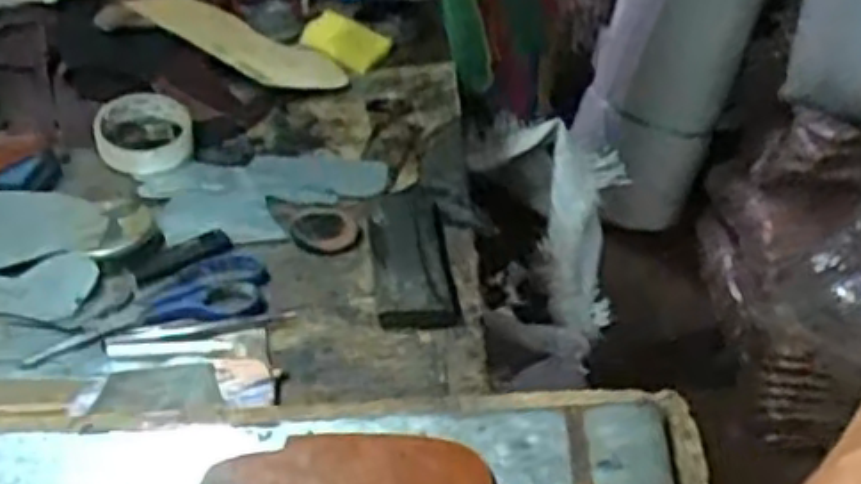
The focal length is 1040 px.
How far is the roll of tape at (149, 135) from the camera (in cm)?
92.9
